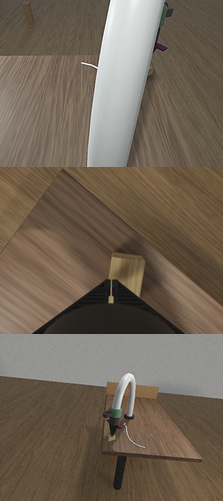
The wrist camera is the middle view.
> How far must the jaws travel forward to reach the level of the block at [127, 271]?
5 mm
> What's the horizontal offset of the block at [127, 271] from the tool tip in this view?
right by 16 mm
